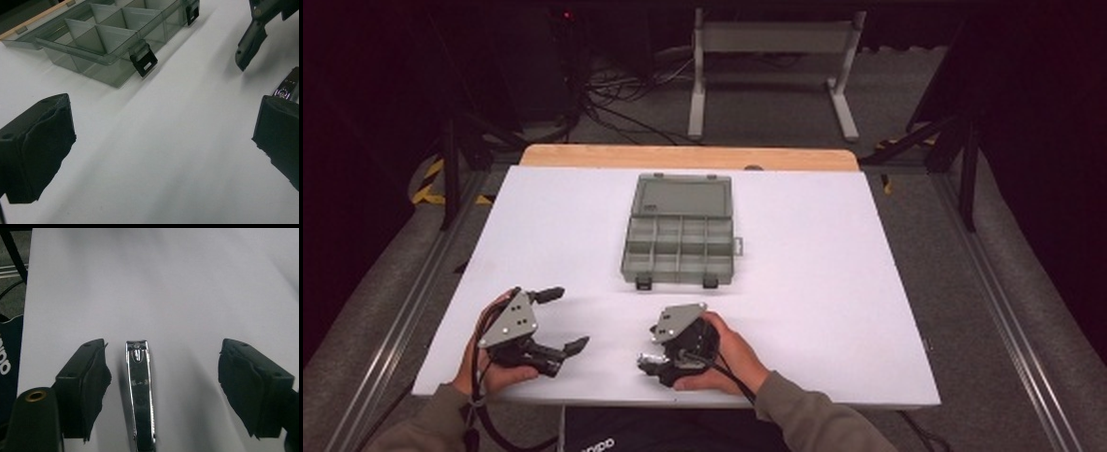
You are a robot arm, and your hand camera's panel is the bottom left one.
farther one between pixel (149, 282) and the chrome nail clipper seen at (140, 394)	Pixel (149, 282)
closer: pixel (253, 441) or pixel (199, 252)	Pixel (253, 441)
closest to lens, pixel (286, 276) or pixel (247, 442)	Pixel (247, 442)
